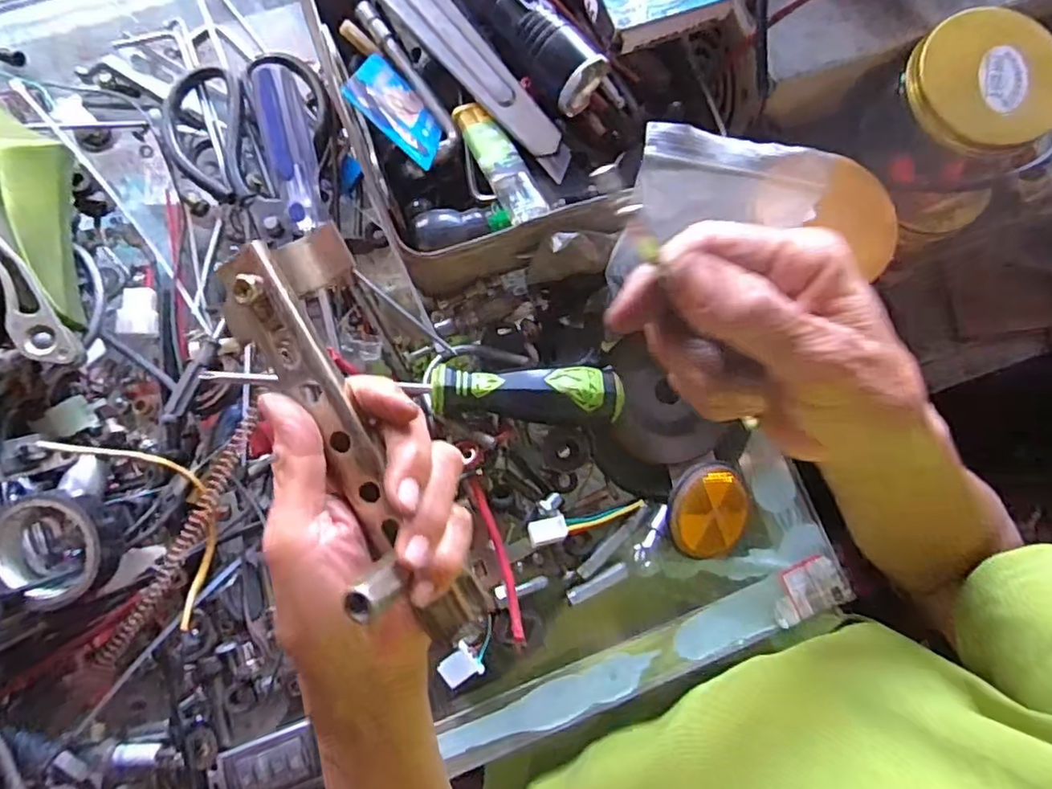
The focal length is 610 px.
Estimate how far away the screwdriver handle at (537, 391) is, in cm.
35.0
